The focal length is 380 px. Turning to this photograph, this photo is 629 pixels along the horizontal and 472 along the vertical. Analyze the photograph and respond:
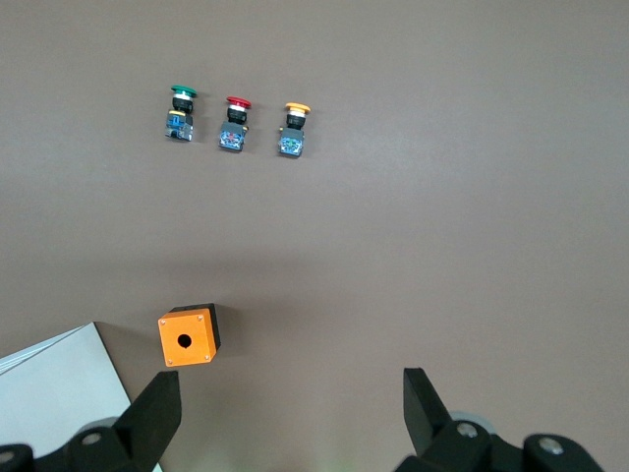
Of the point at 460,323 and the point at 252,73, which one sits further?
the point at 460,323

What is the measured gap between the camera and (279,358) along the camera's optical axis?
25.86 inches

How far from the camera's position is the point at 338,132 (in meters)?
0.612

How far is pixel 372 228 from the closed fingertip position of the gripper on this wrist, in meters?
0.483

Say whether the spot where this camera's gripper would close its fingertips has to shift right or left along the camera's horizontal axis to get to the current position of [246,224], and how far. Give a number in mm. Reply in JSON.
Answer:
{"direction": "left", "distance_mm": 106}

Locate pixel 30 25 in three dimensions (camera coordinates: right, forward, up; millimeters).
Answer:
(-449, 594, 334)

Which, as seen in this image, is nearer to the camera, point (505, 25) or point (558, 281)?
point (505, 25)

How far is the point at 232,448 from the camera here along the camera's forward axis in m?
0.678

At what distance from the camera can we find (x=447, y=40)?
0.593 meters

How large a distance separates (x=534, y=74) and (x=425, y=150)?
0.684 ft

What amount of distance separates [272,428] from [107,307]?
1.171 ft

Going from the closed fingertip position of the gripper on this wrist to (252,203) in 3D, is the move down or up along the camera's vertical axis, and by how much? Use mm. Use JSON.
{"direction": "up", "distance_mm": 116}

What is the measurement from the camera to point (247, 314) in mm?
648

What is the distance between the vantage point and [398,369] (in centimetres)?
65.8

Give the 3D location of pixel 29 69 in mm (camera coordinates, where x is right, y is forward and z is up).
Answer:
(-458, 602, 268)

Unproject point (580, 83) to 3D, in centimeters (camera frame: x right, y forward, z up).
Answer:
(41.9, 59.9, 24.6)

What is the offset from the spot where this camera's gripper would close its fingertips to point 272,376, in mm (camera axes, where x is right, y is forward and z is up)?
(-66, 497, -182)

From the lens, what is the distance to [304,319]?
64.8 centimetres

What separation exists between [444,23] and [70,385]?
0.781 meters

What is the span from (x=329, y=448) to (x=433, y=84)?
64.8 centimetres

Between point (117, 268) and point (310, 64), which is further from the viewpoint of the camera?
point (117, 268)

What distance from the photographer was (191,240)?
0.634 meters

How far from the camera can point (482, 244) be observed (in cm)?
63.1

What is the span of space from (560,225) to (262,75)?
54.6cm

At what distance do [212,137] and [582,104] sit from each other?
596 mm
